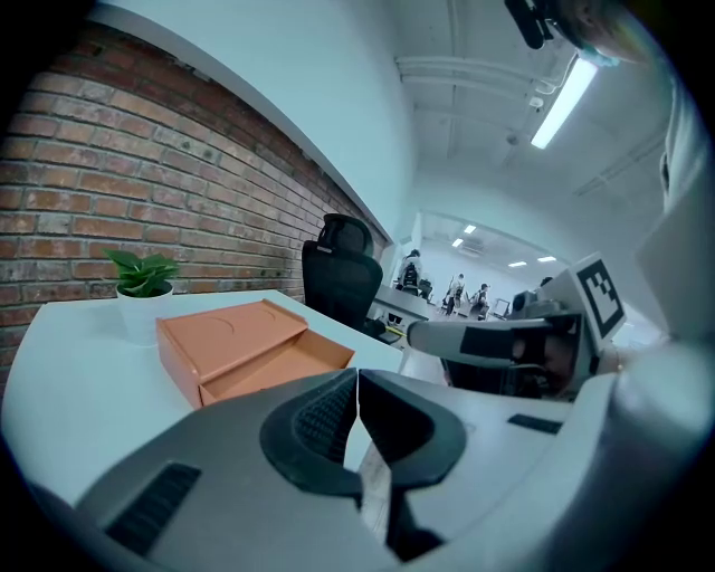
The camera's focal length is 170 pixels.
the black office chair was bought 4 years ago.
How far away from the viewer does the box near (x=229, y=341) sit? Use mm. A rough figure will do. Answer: 212mm
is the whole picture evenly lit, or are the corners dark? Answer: the corners are dark
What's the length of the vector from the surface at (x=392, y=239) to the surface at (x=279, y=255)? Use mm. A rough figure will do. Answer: 1951mm
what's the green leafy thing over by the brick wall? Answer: it's a small plant in a white pot.
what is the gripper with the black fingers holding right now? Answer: nothing, it's empty
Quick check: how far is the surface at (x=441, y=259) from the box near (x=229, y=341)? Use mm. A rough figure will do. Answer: 5190mm
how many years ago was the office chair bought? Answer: it was bought 4 years ago.
